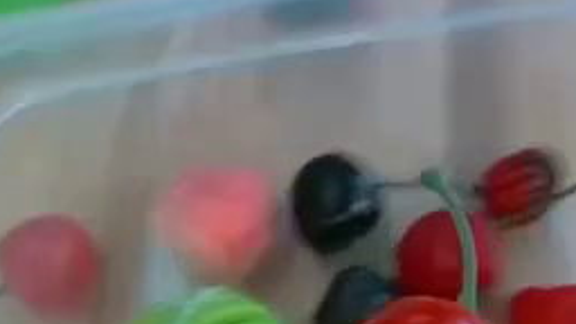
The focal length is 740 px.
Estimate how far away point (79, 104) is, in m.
0.223
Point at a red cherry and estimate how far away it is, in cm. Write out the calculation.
Pixel: (46, 253)
Edge pixels: (35, 220), (67, 316)
Apparent size = √((67 - 35)² + (316 - 220)²) = 101 px
Real size ≈ 2.7 cm
Depth = focal length · real size / apparent size = 740 · 2.7 / 101 = 19.8 cm
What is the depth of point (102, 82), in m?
0.224
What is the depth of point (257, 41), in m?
0.221
